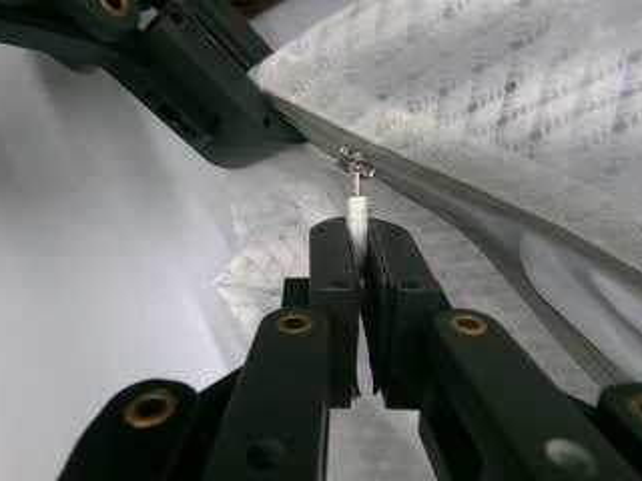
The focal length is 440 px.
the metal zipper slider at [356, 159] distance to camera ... 9.2 centimetres
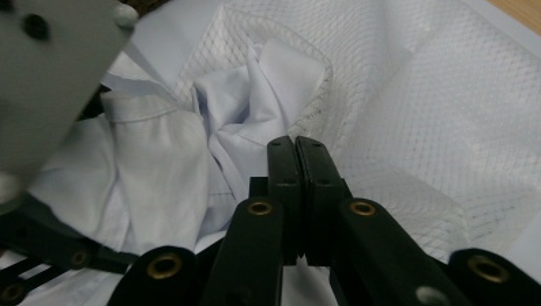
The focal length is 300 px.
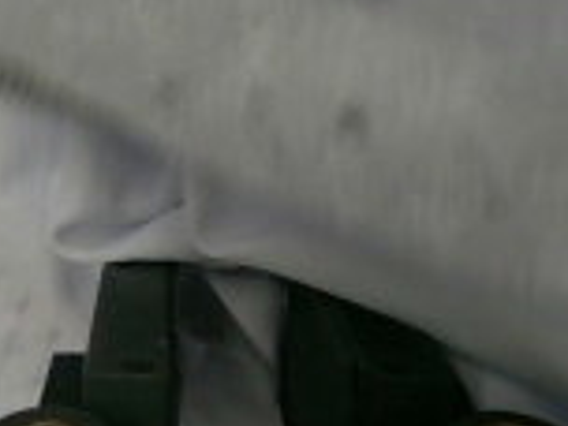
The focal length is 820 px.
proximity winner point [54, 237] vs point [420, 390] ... point [420, 390]
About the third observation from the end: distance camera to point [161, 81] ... 8.6 centimetres
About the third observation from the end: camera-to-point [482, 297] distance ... 12.8 centimetres
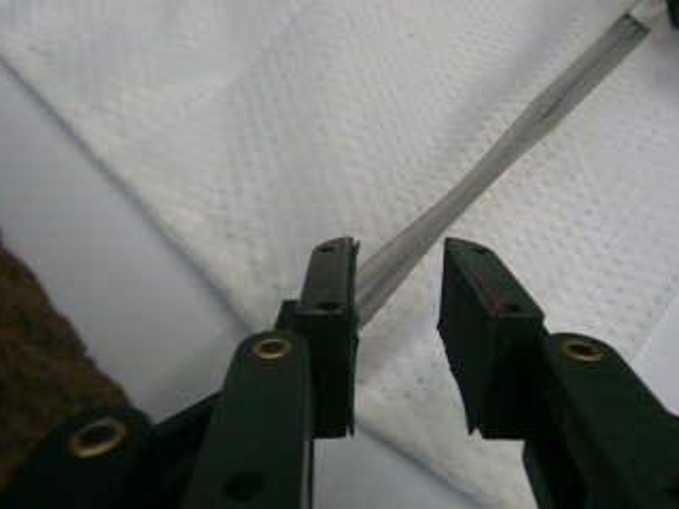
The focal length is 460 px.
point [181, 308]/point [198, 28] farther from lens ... point [198, 28]
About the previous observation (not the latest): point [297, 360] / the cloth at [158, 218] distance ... 2.4 centimetres
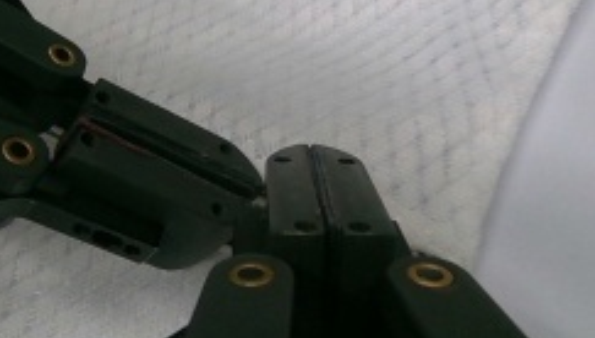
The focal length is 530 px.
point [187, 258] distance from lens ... 9.5 centimetres
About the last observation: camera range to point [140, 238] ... 8.7 centimetres
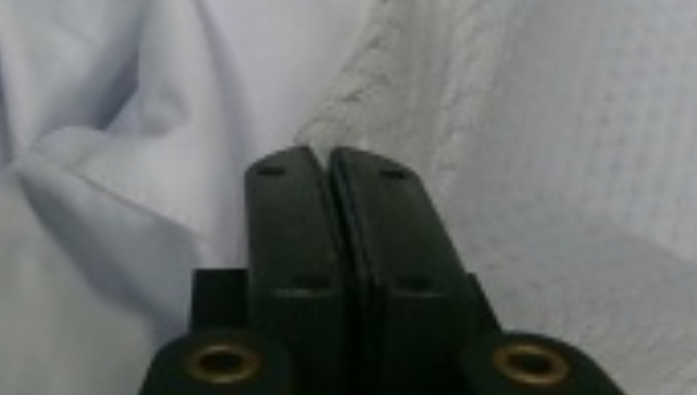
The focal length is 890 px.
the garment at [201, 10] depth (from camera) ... 16.5 centimetres
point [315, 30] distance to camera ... 16.6 centimetres
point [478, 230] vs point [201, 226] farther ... point [478, 230]
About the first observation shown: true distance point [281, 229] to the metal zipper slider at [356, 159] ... 5.6 centimetres
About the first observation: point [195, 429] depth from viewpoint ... 5.3 centimetres
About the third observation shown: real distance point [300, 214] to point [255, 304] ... 1.4 centimetres
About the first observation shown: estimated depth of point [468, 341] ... 6.2 centimetres
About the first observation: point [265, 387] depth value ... 5.3 centimetres
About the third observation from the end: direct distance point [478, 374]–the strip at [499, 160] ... 13.5 centimetres
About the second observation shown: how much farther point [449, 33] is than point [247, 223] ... 18.0 centimetres
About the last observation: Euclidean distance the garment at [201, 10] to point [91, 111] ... 4.1 centimetres
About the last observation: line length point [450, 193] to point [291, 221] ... 12.6 centimetres
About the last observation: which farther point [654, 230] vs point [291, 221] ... point [654, 230]
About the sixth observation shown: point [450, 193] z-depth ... 21.6 centimetres
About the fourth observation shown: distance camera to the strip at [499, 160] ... 19.1 centimetres
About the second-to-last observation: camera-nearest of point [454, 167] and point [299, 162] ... point [299, 162]
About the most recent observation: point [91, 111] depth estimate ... 19.0 centimetres
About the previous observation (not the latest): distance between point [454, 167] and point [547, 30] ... 4.6 centimetres
